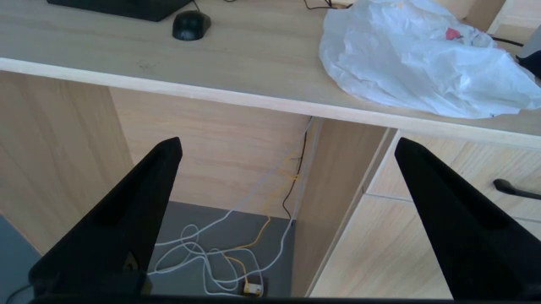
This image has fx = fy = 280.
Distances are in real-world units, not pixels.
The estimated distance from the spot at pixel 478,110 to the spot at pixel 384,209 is 20.5 cm.
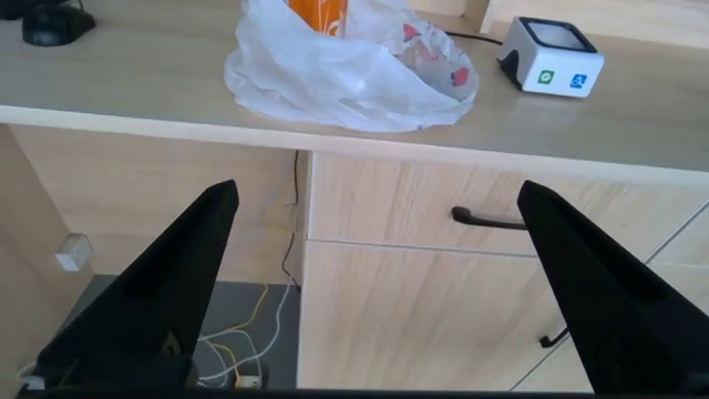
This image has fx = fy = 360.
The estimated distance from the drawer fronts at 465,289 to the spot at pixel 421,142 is 26.2 cm.
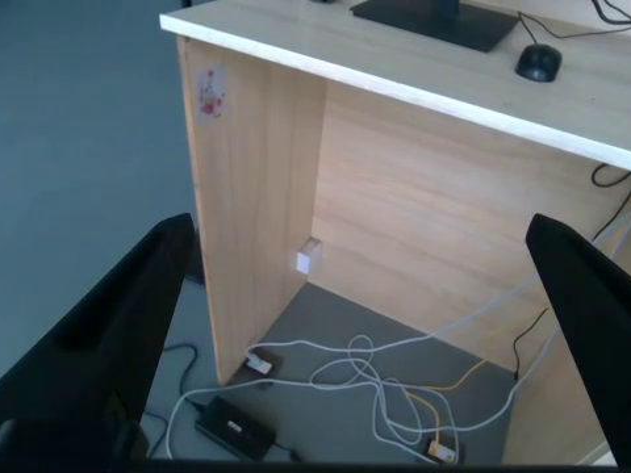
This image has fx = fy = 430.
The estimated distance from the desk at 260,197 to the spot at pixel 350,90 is 32.1 cm.
